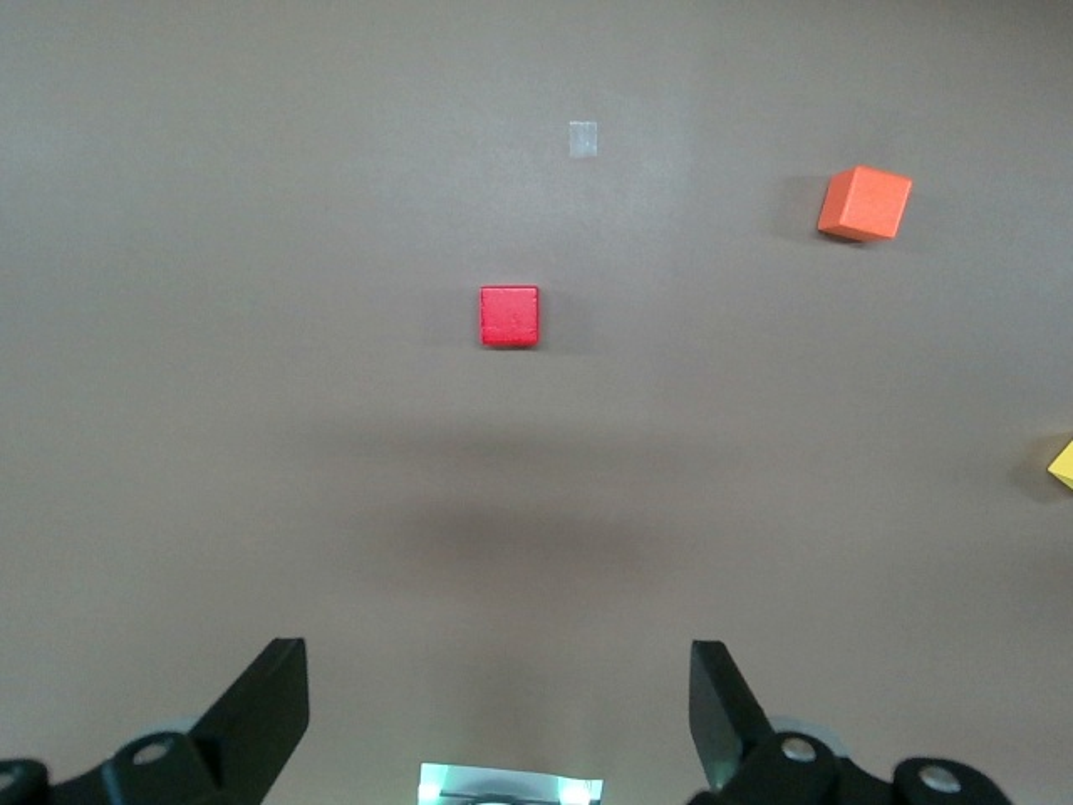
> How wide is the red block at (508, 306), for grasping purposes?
50 mm
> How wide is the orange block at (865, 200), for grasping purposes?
62 mm
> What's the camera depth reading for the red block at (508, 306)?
549 mm
